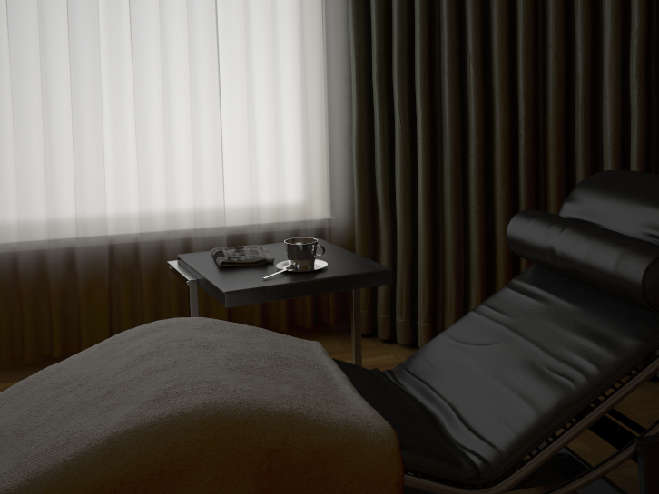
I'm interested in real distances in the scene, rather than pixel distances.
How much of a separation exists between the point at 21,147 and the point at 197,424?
1904 mm

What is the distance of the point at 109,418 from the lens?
1455 millimetres

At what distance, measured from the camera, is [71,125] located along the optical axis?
298cm

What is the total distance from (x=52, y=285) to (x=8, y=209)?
12.8 inches

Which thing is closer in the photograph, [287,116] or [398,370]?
[398,370]

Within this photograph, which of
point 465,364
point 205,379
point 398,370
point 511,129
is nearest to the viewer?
point 205,379

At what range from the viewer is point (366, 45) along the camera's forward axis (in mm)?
3108

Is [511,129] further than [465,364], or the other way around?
[511,129]

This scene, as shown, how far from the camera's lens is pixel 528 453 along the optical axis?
5.28 feet

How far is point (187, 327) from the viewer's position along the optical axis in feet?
6.07

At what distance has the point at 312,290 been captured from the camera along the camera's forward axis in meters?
2.22

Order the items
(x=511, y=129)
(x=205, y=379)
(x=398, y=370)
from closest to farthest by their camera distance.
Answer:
(x=205, y=379) < (x=398, y=370) < (x=511, y=129)

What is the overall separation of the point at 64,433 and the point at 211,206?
1.78 meters

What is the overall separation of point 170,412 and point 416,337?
193cm

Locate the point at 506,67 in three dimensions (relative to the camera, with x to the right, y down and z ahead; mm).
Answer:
(642, -646, 2848)

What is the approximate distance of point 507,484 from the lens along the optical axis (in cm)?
160

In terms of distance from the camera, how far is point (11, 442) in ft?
5.03

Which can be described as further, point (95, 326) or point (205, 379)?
point (95, 326)

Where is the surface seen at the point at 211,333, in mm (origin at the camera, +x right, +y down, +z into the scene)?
(-265, 190, 1828)

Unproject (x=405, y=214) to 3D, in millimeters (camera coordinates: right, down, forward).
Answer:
(293, -128, 3115)

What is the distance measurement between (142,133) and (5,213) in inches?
22.9

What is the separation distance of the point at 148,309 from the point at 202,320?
133cm

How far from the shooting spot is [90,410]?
60.1 inches
